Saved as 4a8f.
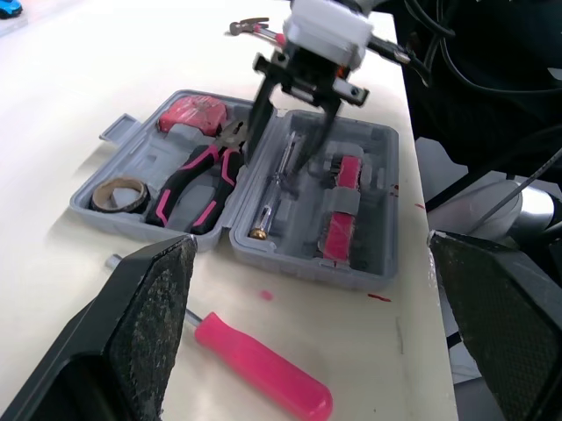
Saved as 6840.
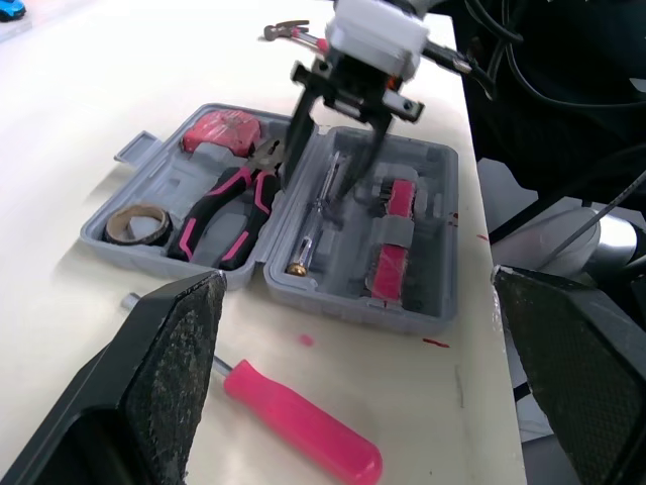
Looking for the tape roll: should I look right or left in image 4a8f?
left
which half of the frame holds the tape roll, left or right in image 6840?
left
